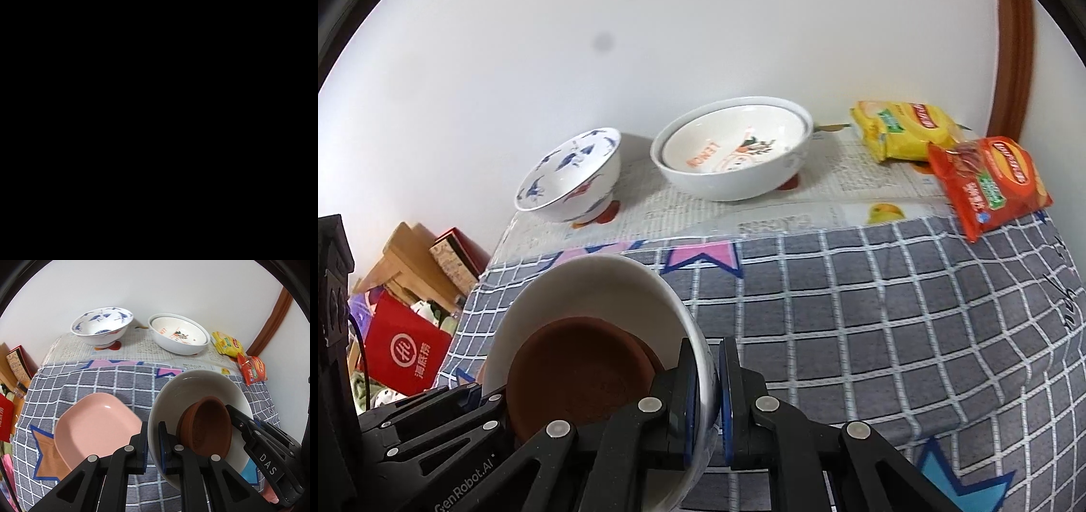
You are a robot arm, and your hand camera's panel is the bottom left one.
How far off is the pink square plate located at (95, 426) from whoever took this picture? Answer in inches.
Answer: 7.7
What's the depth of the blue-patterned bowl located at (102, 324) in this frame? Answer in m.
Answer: 0.326
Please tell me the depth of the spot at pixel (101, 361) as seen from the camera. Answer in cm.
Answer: 27.2
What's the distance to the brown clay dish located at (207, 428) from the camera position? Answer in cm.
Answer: 12.2
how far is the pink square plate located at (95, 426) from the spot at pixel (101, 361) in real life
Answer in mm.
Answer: 164
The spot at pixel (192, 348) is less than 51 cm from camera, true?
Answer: yes
